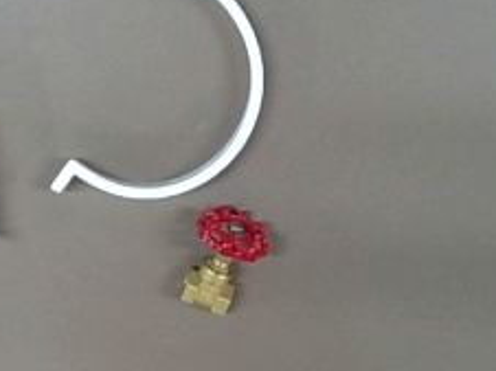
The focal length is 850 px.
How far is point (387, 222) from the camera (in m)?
0.605
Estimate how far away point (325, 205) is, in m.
0.605
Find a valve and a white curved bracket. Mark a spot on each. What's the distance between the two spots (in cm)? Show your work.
Valve: at (231, 231), depth ≈ 57.9 cm
White curved bracket: at (137, 192), depth ≈ 58.8 cm
Gap across the image ≈ 6.9 cm
Depth gap = 58.8 - 57.9 = 0.9 cm
Distance = √(gap across the image² + depth gap²) = √(6.9² + 0.9²) = 7.0 cm
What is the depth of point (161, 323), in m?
0.631
